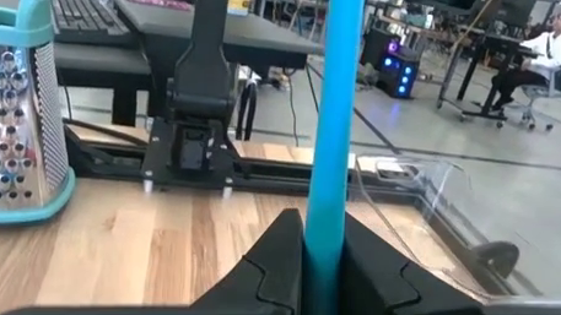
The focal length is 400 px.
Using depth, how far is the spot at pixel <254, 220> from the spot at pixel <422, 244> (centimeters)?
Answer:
23.9 centimeters.
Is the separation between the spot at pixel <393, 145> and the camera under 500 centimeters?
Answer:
Yes.
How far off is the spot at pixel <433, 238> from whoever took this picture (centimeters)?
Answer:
58.0 centimeters.
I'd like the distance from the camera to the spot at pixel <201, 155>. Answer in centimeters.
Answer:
54.5 centimeters.
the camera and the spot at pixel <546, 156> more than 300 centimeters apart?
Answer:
Yes.
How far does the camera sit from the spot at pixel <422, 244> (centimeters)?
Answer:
56.1 centimeters.
